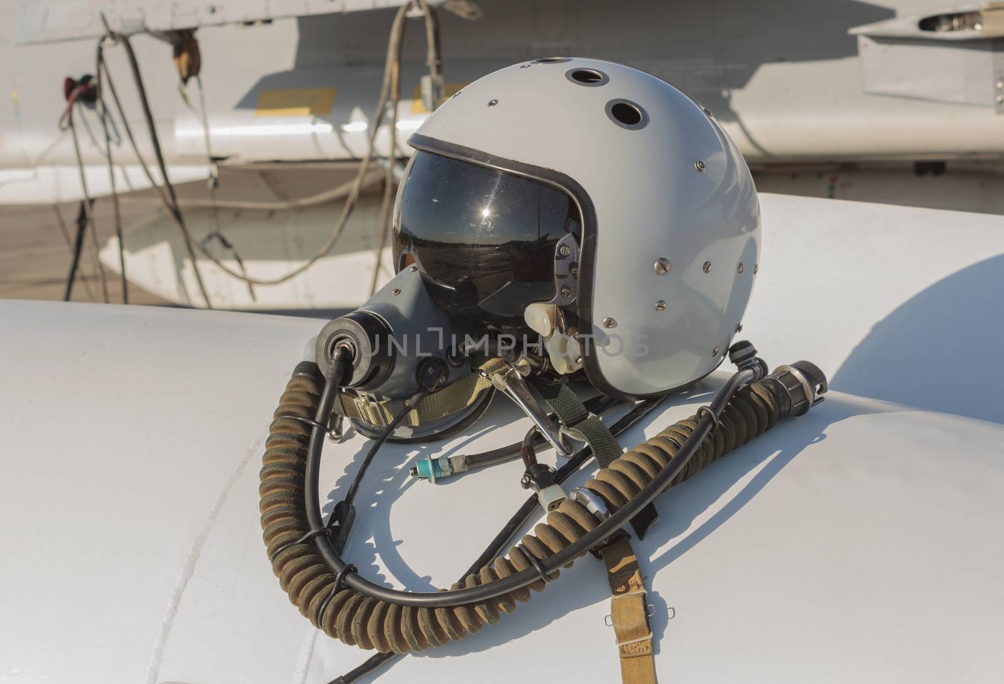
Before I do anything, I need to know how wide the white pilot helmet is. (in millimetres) 280 mm
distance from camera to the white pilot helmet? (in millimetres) 887 mm
